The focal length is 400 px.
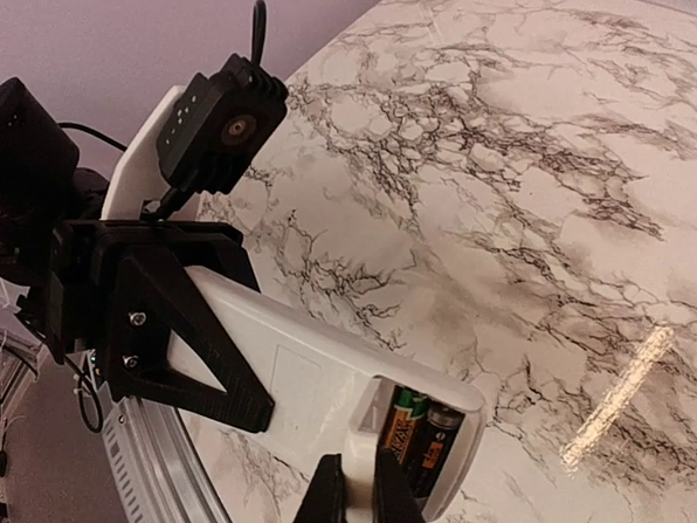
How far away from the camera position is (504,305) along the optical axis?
26.4cm

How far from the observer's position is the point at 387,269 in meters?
0.33

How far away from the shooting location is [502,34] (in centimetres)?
40.6

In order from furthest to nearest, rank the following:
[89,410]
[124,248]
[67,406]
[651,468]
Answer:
[67,406] > [89,410] > [651,468] > [124,248]

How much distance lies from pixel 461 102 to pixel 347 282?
21.8 cm

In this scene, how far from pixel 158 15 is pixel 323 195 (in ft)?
1.30

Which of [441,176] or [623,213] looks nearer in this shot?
[623,213]

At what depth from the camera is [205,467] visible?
1.022ft

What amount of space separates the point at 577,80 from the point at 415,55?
0.21m

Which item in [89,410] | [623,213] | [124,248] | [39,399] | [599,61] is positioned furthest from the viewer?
[39,399]

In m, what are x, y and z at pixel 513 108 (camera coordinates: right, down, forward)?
(0.158, -0.146, 0.345)

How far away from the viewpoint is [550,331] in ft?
0.79

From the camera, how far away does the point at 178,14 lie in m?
0.49

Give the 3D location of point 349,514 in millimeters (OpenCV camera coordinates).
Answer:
(0, 55, 76)

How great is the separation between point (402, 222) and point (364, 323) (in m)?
0.09

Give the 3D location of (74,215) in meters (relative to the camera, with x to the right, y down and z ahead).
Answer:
(-0.145, -0.024, 0.179)

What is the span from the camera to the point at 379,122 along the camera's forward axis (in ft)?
1.38

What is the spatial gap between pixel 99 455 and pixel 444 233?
45.8 centimetres

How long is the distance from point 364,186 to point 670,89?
12.61 inches

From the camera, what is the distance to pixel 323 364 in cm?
11.8

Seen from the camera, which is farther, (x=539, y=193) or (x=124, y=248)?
(x=539, y=193)

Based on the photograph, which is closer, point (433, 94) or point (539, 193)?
point (539, 193)

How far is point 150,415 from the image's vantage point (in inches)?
14.68
